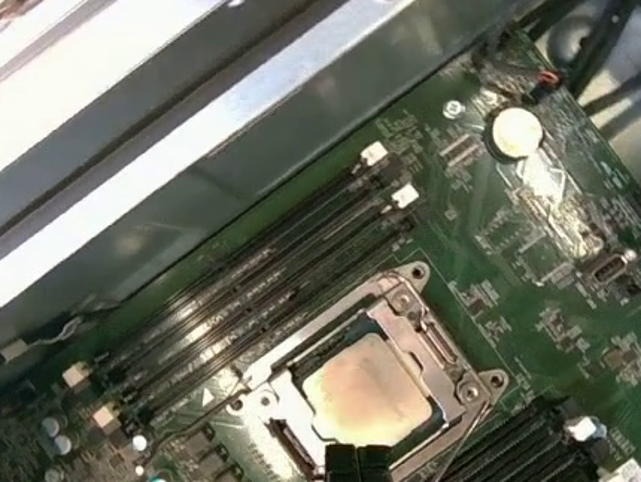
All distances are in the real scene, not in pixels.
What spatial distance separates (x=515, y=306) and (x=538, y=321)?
1.2 cm

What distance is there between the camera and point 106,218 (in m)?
0.101

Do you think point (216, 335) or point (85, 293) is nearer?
point (85, 293)

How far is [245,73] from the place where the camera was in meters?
0.100

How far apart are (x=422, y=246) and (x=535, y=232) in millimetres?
48

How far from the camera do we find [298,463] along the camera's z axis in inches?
9.52

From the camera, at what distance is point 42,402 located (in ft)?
0.822

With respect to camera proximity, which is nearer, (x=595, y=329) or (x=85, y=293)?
(x=85, y=293)

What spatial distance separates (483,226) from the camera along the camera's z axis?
24.7cm

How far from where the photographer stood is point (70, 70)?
0.913 ft

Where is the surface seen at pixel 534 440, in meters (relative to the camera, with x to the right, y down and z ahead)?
(0.088, 0.082, 0.241)

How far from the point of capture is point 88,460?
24.9 centimetres

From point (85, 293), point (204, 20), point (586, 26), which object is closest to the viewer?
point (204, 20)

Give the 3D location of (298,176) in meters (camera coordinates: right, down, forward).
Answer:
(-0.009, -0.026, 0.242)

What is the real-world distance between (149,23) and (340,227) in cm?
13.5

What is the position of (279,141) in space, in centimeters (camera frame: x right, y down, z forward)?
(-1.2, -3.0, 17.9)

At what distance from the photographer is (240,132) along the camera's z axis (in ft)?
0.340

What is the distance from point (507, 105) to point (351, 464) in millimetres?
168

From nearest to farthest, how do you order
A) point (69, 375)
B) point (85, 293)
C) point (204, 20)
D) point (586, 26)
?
point (204, 20)
point (85, 293)
point (69, 375)
point (586, 26)

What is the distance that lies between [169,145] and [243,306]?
153 millimetres

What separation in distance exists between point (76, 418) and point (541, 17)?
0.267 meters

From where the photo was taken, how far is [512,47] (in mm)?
247
